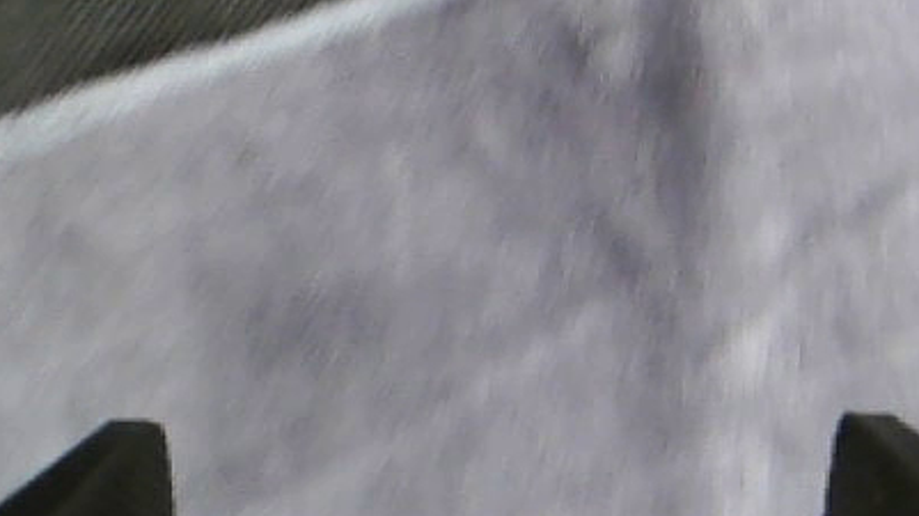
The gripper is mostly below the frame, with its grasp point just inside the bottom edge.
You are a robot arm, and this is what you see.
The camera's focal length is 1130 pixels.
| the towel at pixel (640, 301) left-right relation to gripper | right |
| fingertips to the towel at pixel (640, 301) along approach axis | 7 centimeters |
